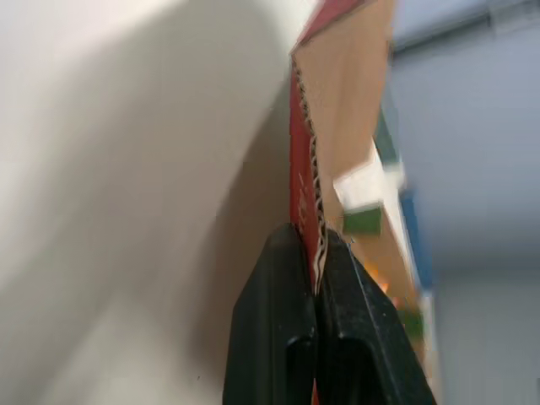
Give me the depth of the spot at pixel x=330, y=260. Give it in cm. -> approximately 7.0 cm
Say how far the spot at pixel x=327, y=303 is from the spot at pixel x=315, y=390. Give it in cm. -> approximately 1.9 cm
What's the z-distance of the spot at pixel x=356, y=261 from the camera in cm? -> approximately 7.1 cm
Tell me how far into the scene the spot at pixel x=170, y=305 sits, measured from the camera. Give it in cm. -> approximately 11.1 cm
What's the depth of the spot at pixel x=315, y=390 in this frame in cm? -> approximately 6.6 cm
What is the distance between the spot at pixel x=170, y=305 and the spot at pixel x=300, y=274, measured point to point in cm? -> approximately 6.3 cm
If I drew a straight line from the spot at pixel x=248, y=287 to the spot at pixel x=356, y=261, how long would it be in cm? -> approximately 2.4 cm
